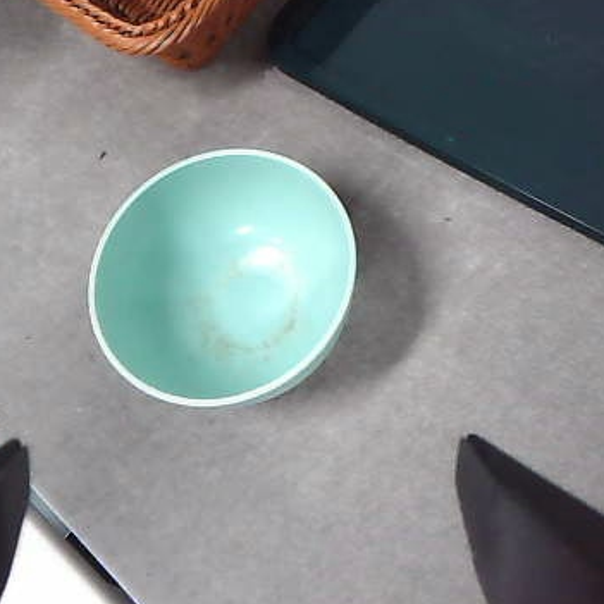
How far in front of the end effector tip, along its axis, is the bowl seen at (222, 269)? Spell it out.
Answer:
Twenty-six centimetres
Is the bowl on the gripper's right or left side?
Answer:
Left
